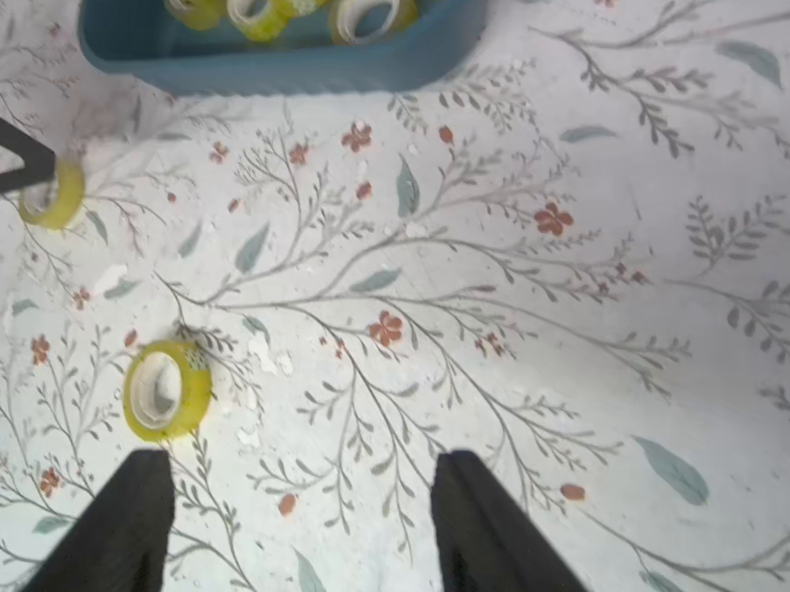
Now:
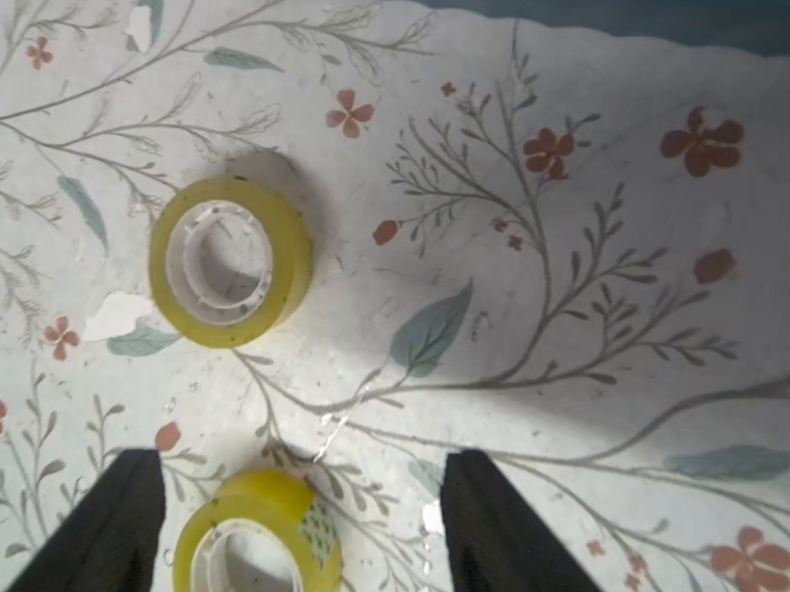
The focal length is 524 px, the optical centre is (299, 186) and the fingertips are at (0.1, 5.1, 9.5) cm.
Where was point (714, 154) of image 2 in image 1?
[361, 140]
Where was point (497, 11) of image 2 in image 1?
[272, 91]
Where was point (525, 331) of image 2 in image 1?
[291, 239]
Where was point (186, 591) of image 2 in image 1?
[128, 405]
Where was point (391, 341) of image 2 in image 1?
[235, 259]
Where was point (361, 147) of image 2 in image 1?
[223, 167]
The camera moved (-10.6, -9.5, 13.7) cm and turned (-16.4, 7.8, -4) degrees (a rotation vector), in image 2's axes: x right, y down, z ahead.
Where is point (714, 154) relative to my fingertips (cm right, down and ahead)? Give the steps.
In image 1: (361, 140)
Lens distortion: small
Without the rotation = (361, 140) rotated by (16.4, -7.8, 4) degrees = (299, -16)
Parallax in x = 299 - 714 = -415 px
Pixels from centre = 299 - 299 = 0 px
Depth = (focal length · move right - pixels from centre · move ahead) / parallax = (524 · (-10.6) - 0 · 13.7) / (-415) = (-5554.4 - 0) / (-415) = -5554.4 / (-415) = 13.4 cm
Right of the camera = (x - centre x) · depth / focal length = (714 - 299) · 13.4 / 524 = 10.6 cm
Down from the camera = (y - centre y) · depth / focal length = (154 - 186) · 13.4 / 524 = -0.8 cm
Offset = (right, down, depth) - fingertips = (10.6, -0.8, 13.4) - (0.1, 5.1, 9.5) = (10.5, -5.9, 3.9) cm
Between the fingers? no
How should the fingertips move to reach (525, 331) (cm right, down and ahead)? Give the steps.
In image 1: (291, 239)
Lens distortion: small
Without the rotation = (291, 239) rotated by (16.4, -7.8, 4) degrees = (220, 84)
Parallax in x = 220 - 525 = -305 px
Pixels from centre = 220 - 299 = -79 px
Depth = (focal length · move right - pixels from centre · move ahead) / parallax = (524 · (-10.6) - (-79) · 13.7) / (-305) = (-5554.4 - (-1082.3)) / (-305) = -4472.1 / (-305) = 14.7 cm
Right of the camera ≈ 6.4 cm
Down from the camera ≈ 3.8 cm
Offset = (right, down, depth) - fingertips = (6.4, 3.8, 14.7) - (0.1, 5.1, 9.5) = (6.3, -1.3, 5.2) cm
Between the fingers? no
